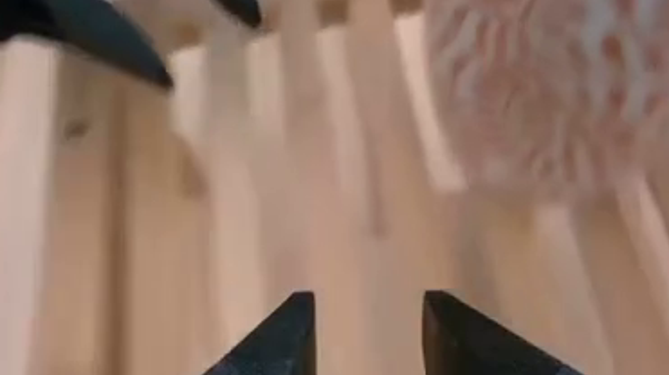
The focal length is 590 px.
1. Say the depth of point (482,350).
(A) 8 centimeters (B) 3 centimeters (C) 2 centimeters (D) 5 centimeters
A
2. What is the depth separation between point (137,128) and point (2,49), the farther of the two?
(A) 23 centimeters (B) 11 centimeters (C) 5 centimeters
A
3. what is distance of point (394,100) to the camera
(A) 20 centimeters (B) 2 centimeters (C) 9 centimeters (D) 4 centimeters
A
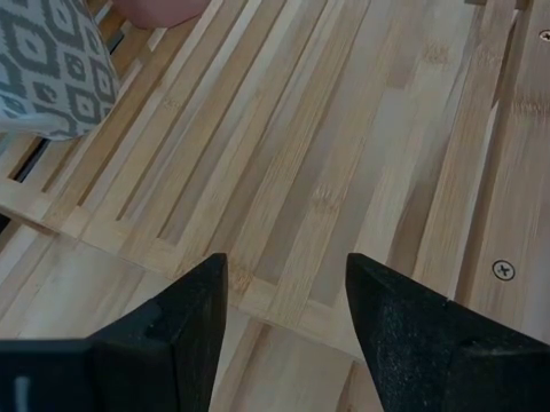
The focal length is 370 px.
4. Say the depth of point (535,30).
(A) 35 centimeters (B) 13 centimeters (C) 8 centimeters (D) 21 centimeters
D
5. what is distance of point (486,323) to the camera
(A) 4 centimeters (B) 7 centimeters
B
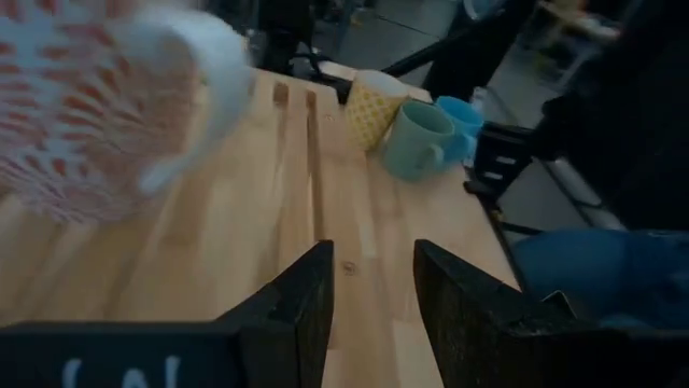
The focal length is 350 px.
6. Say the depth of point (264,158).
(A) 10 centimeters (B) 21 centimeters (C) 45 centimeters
B
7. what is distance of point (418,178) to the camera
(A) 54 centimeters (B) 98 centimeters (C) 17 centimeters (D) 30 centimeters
A
